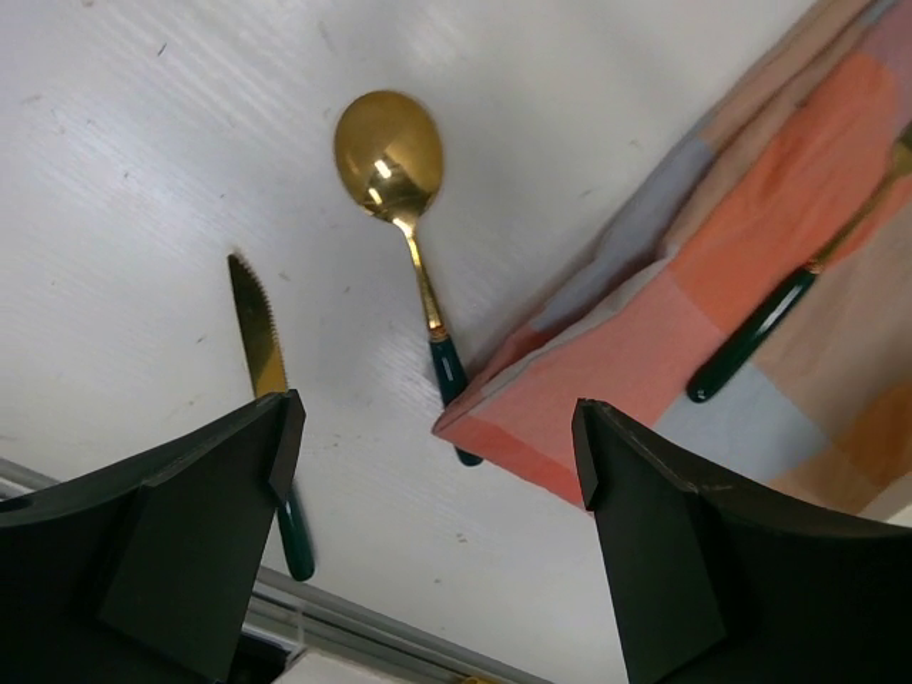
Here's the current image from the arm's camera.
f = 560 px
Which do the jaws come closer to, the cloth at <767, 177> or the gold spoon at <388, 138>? gold spoon
